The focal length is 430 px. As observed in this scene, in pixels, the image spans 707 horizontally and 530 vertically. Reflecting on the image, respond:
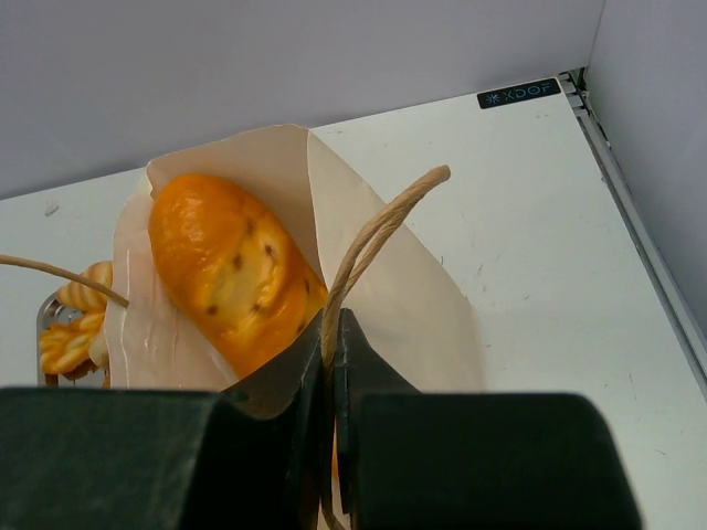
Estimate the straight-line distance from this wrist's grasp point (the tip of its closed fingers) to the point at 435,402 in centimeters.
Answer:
11.6

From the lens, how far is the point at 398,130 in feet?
2.072

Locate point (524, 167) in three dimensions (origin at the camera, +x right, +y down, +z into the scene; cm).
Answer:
(21.8, -13.3, 55.2)

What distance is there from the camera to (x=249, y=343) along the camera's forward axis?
252mm

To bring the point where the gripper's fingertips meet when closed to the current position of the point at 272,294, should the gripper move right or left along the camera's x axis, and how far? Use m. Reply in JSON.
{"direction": "left", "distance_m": 0.041}

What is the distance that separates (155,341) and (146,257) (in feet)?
0.162

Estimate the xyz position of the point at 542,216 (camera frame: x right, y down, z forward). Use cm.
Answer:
(22.4, -6.5, 51.2)

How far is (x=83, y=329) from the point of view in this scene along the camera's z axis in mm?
554

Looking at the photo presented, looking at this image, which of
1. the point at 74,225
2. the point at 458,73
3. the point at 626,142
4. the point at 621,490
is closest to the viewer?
the point at 621,490

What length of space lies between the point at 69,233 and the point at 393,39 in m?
0.581

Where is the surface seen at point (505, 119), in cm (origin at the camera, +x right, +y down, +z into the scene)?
(21.0, -21.0, 59.6)

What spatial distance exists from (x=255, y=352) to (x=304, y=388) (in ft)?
0.595

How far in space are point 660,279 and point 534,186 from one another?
173 mm

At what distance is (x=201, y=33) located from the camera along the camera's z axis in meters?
0.541

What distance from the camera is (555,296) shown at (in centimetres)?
46.3

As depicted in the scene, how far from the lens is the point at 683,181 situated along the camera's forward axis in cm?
43.9

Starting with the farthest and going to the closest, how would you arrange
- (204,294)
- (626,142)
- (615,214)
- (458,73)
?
(458,73), (626,142), (615,214), (204,294)

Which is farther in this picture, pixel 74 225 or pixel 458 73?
pixel 74 225

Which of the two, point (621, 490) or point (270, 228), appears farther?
point (270, 228)

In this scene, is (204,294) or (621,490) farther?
(204,294)

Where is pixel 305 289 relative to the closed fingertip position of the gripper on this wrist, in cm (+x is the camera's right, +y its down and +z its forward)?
(-2.4, -0.5, 12.0)

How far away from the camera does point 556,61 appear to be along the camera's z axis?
600mm

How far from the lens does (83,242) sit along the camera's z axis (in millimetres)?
674

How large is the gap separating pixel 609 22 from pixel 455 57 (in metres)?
0.188

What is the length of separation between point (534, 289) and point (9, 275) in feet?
2.518

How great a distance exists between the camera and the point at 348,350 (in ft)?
0.338

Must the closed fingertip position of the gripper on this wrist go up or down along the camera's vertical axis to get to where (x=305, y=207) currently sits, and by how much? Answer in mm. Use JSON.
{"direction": "up", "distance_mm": 56}
